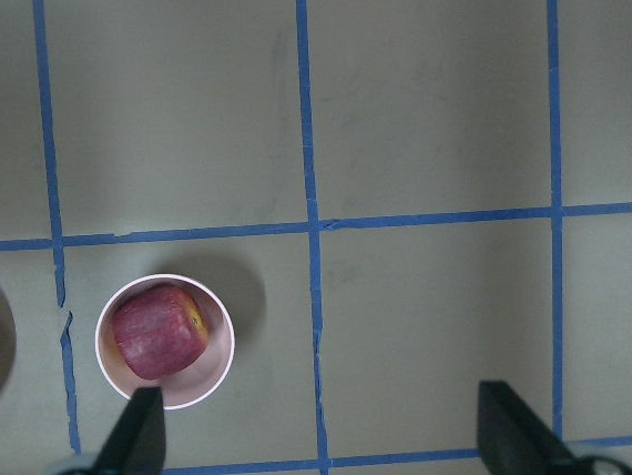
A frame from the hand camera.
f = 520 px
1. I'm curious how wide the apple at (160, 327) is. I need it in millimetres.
About 75 mm across.
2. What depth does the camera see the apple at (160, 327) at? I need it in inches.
Roughly 17.1 in from the viewpoint.
